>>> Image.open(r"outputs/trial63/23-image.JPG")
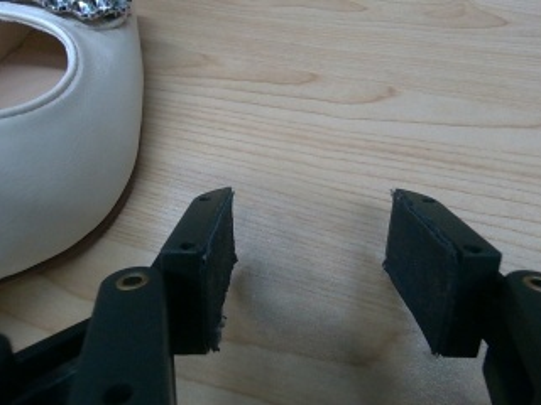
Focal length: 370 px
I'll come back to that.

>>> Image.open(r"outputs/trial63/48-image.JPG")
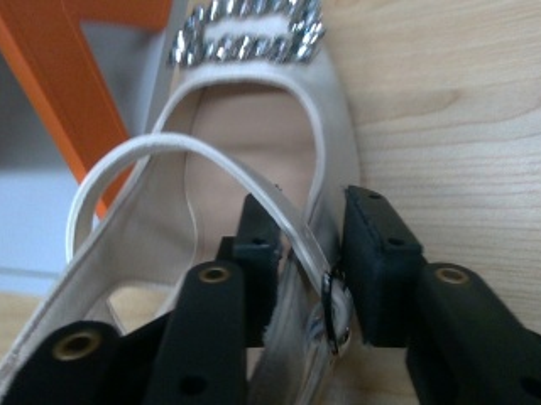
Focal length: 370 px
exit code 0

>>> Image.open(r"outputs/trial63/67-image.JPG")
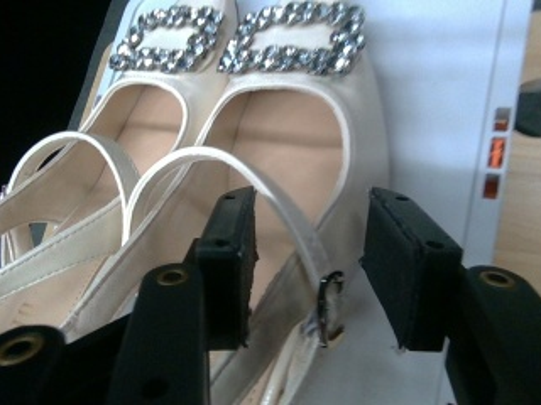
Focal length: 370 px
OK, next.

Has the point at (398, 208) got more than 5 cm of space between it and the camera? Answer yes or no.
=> yes
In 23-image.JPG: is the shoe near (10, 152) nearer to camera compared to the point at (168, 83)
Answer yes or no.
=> yes
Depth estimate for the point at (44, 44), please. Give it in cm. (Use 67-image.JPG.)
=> The range from the camera to the point at (44, 44) is 128.8 cm.
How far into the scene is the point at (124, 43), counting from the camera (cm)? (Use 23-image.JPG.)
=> The scene depth at the point at (124, 43) is 13.4 cm.
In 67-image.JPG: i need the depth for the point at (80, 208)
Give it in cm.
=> Measured from the camera, the point at (80, 208) is 19.2 cm away.
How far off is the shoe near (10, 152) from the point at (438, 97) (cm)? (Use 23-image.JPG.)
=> The actual distance between the point at (438, 97) and the shoe near (10, 152) is close to 14.8 cm.
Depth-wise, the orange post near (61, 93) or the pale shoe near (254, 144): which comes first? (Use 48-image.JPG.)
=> Between the orange post near (61, 93) and the pale shoe near (254, 144), the one closer to the camera is the orange post.
